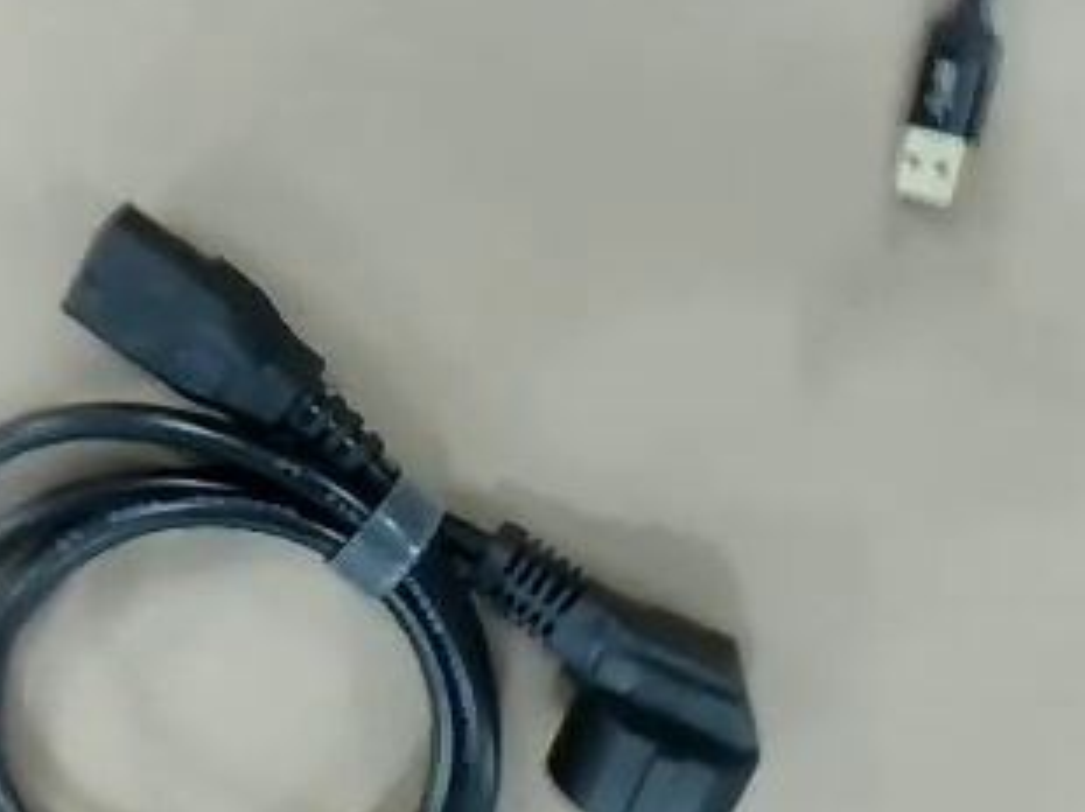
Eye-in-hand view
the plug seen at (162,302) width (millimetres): 23
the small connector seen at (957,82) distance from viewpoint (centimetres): 20.9
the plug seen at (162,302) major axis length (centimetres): 4.5
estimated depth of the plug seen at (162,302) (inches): 7.9
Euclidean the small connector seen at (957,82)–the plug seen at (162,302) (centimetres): 14.5
